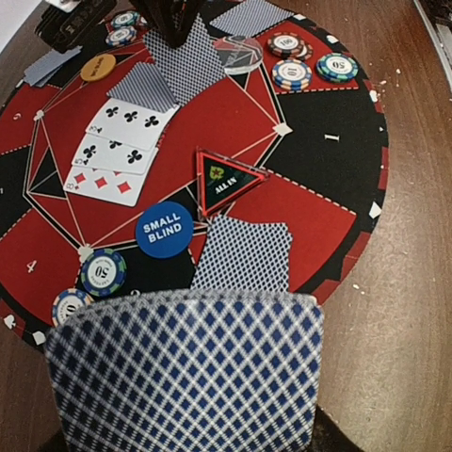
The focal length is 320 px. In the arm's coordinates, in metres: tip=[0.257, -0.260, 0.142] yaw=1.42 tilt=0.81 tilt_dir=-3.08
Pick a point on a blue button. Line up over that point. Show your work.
Blue button: pixel (164, 228)
Going straight down, the gripper lands at: (200, 400)
Gap right in the image ≈ -0.056 m
Gap up in the image ≈ 0.113 m
Image right, in the arm's axes = (cos(yaw), sin(yaw)) = (cos(1.42), sin(1.42)) = (0.150, 0.989)
Image up, in the arm's axes = (-sin(yaw), cos(yaw)) = (-0.989, 0.150)
Move = gap right × image right + gap up × image up = -0.056 × (0.150, 0.989) + 0.113 × (-0.989, 0.150) = (-0.120, -0.038) m
Target = tip + move = (0.257, -0.260) + (-0.120, -0.038) = (0.137, -0.298) m
Length of the move = √((-0.120)² + (-0.038)²) = 0.126 m
Lined up to begin with (within 0.02 m)? 0.126 ≥ 0.02, so no
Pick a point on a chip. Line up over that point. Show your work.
Chip: pixel (104, 268)
Going straight down, the gripper lands at: (200, 400)
Gap right in the image ≈ -0.105 m
Gap up in the image ≈ 0.080 m
Image right, in the arm's axes = (cos(yaw), sin(yaw)) = (cos(1.42), sin(1.42)) = (0.150, 0.989)
Image up, in the arm's axes = (-sin(yaw), cos(yaw)) = (-0.989, 0.150)
Move = gap right × image right + gap up × image up = -0.105 × (0.150, 0.989) + 0.080 × (-0.989, 0.150) = (-0.095, -0.092) m
Target = tip + move = (0.257, -0.260) + (-0.095, -0.092) = (0.162, -0.352) m
Length of the move = √((-0.095)² + (-0.092)²) = 0.132 m
Lined up to begin with (within 0.02 m)? 0.132 ≥ 0.02, so no
